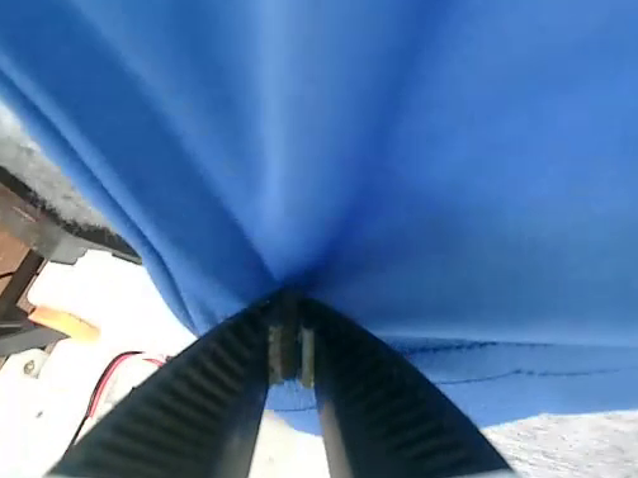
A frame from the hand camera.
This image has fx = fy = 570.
[INFO] camera proximity the point at (29,377) vs the point at (135,427): the point at (135,427)
[INFO] the point at (31,420) z distance from camera: 19.8 cm
[INFO] dist the point at (165,405) to the point at (29,377): 13.9 cm
[INFO] closer: the point at (346,369) or the point at (519,426): the point at (346,369)
[INFO] the point at (317,356) camera distance: 11.9 cm
[INFO] depth to the point at (165,405): 9.5 cm
[INFO] the point at (31,420) to the point at (346,369) dist: 14.1 cm
[INFO] point-to-point distance the point at (135,427)–the point at (317,356): 4.0 cm
